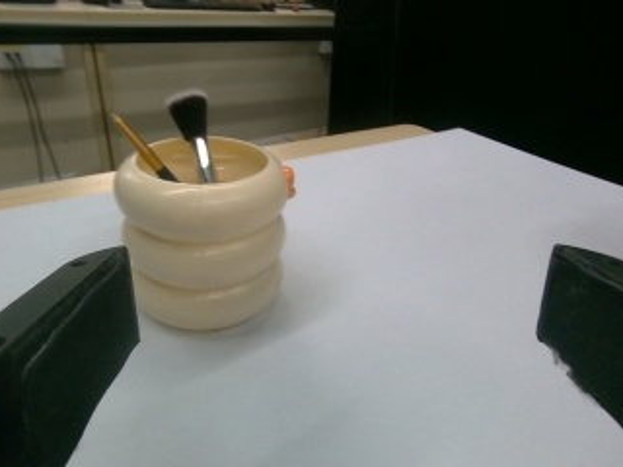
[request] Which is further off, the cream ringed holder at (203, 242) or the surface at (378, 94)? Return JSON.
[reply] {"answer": "surface at (378, 94)"}
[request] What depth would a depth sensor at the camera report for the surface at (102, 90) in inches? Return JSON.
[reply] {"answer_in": 51.7}
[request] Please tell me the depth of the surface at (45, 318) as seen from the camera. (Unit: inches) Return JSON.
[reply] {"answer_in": 2.4}
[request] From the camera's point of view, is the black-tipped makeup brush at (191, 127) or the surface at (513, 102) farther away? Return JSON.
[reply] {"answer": "surface at (513, 102)"}
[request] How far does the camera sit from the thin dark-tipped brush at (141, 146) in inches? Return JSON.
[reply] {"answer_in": 9.3}
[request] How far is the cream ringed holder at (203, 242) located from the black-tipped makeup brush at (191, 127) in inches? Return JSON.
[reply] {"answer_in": 3.3}
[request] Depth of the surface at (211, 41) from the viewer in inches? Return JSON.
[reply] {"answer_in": 43.0}
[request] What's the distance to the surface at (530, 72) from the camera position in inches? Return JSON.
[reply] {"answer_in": 43.2}
